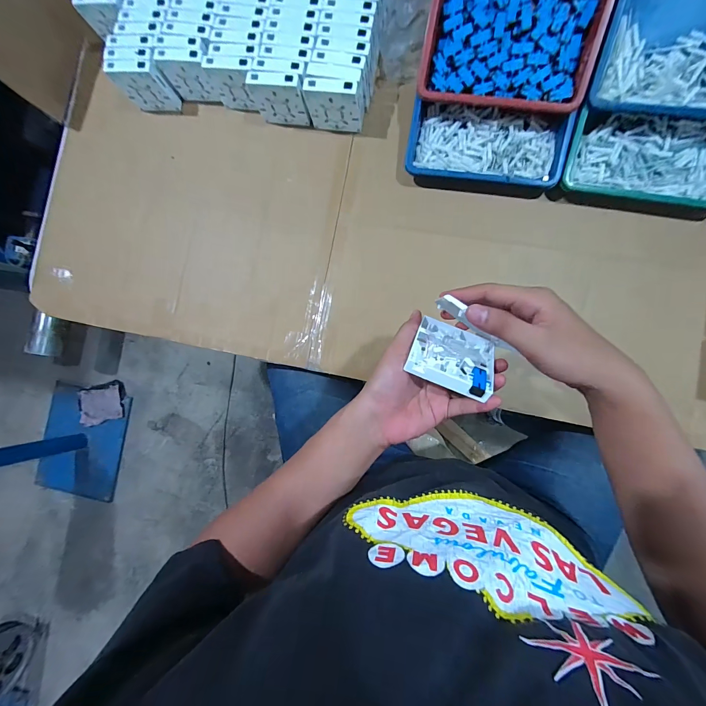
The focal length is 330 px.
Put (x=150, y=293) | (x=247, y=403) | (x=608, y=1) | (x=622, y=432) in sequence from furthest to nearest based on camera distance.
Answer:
(x=247, y=403)
(x=150, y=293)
(x=608, y=1)
(x=622, y=432)

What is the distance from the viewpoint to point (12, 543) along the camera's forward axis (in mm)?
1375

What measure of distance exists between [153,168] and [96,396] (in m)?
1.172

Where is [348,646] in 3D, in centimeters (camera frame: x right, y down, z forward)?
(-0.2, 15.0, 17.0)

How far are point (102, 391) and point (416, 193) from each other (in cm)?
149.8

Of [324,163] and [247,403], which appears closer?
[324,163]

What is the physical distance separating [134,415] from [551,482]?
151.7 centimetres

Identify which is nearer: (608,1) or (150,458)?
(608,1)

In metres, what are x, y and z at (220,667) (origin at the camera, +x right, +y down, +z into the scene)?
(-0.075, 0.178, 0.188)

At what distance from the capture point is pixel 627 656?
0.614ft

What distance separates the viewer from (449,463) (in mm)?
378

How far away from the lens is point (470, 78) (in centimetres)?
49.9

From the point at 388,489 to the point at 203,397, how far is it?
1.245m

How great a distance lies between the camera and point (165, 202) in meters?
0.643

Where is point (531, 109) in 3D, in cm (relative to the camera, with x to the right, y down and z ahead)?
(26.8, -36.6, 49.9)

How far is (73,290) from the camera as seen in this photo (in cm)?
65.1

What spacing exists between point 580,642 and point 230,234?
690 millimetres

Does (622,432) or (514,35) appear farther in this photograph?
(514,35)

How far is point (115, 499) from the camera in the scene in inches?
55.01

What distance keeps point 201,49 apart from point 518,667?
82.5cm

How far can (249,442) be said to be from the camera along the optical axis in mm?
1338

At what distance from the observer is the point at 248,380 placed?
1.326m

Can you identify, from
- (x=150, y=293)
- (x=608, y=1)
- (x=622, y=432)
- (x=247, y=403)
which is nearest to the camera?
(x=622, y=432)
